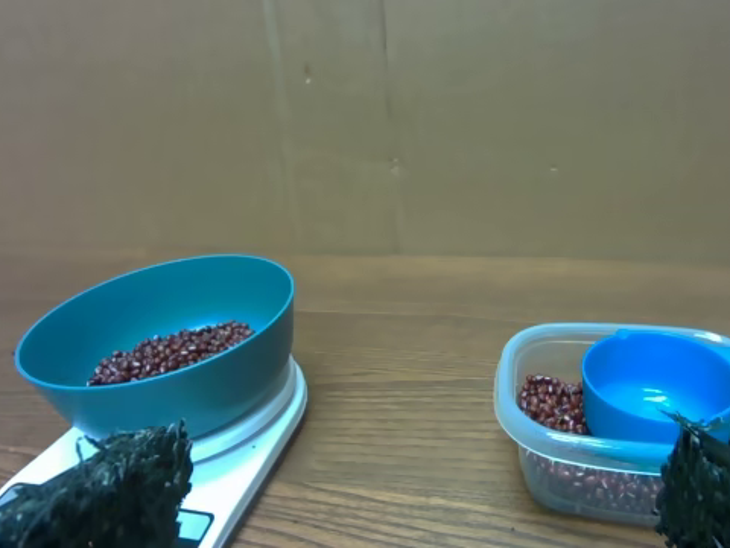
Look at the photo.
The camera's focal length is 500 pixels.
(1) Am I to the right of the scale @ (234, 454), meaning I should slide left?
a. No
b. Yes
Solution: b. Yes
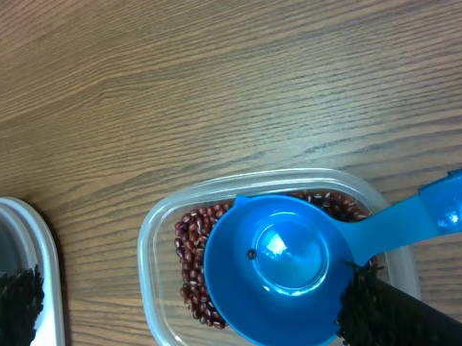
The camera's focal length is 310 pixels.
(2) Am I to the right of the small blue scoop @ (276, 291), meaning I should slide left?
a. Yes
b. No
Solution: b. No
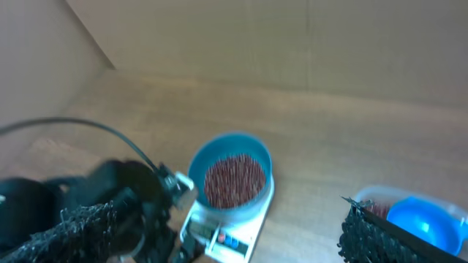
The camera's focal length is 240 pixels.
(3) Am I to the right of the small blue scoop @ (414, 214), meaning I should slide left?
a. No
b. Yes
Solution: a. No
